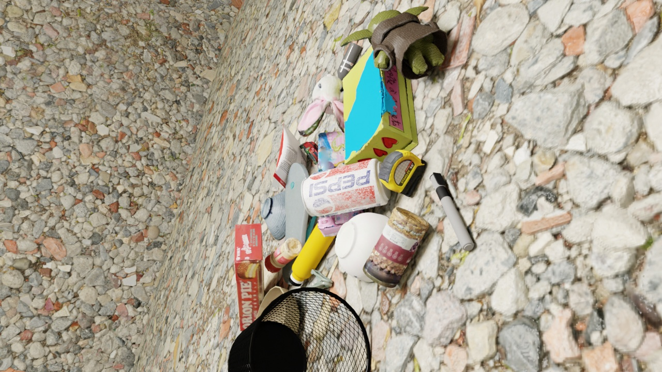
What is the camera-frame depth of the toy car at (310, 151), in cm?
111.8
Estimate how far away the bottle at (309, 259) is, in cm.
94.2
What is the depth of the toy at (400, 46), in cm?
79.3
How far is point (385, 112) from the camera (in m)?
0.817
